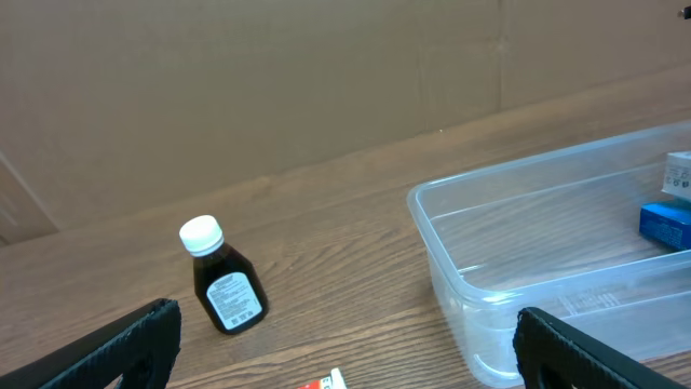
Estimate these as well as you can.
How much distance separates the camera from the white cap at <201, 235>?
0.27 m
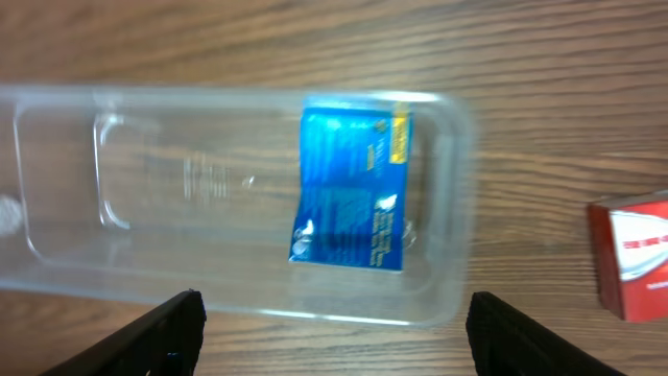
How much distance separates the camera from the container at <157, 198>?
0.31 m
